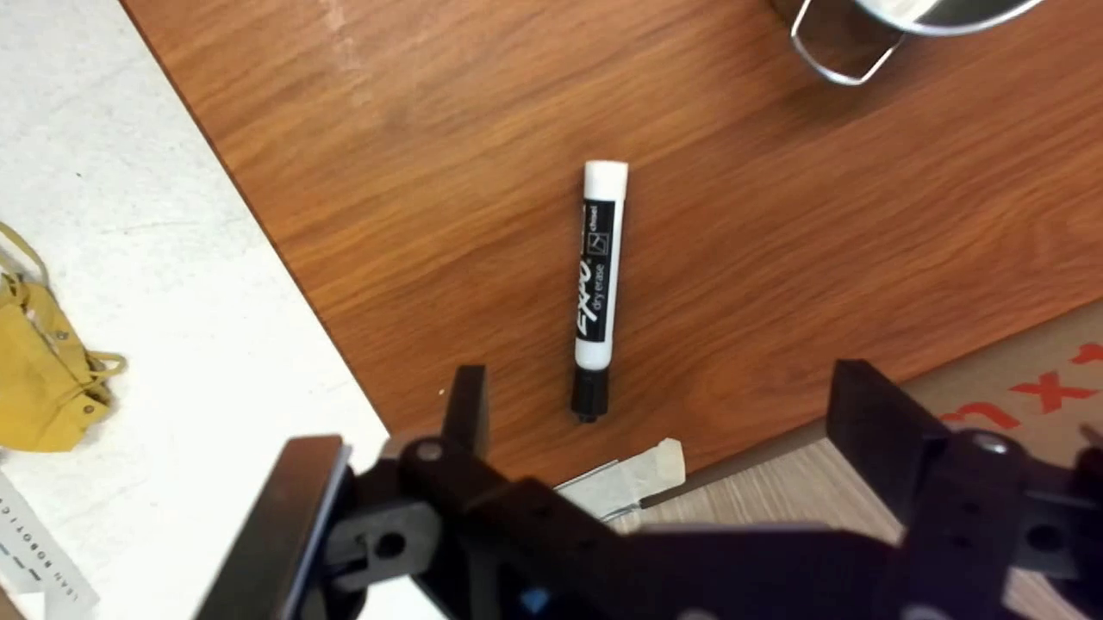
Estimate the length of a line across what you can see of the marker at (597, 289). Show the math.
True span ≈ 12.1 cm
Edges: (589, 422), (606, 161)
Apparent span = √((606 − 589)² + (422 − 161)²) = 262 px
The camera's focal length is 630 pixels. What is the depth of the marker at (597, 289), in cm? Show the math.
Depth = focal length × true span / apparent span = 630 × 12.1 / 262 = 29.1 cm
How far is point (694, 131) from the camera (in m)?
0.27
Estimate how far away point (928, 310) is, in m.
0.29
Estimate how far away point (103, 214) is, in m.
1.01
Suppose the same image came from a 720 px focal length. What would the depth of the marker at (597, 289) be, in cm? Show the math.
Depth = focal length × true span / apparent span = 720 × 12.1 / 262 = 33.3 cm
